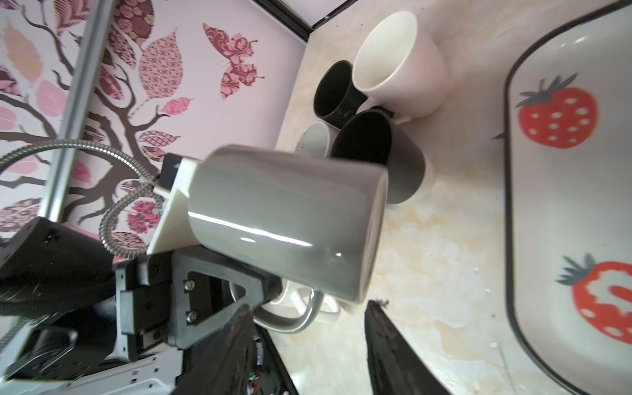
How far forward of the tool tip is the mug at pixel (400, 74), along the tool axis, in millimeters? 180 mm.
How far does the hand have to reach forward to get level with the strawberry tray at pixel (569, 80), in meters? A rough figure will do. Still 0.14 m.
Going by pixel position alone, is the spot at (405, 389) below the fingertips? Yes.
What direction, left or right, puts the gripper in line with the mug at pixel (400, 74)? For the mug at pixel (400, 74), it's right.
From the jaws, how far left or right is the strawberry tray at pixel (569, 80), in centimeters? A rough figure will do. For the strawberry tray at pixel (569, 80): 23 cm right.
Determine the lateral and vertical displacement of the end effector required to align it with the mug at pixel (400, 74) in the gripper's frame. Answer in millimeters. The in-plane displacement from the gripper axis to the mug at pixel (400, 74) amounts to 96 mm right and 82 mm up.
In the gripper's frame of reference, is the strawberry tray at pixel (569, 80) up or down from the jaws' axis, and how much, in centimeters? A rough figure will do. The up/down offset of the strawberry tray at pixel (569, 80) from the tool axis, in the tool frame, is 8 cm up.
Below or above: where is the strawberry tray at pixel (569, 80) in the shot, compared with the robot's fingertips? The strawberry tray at pixel (569, 80) appears above the robot's fingertips in the shot.
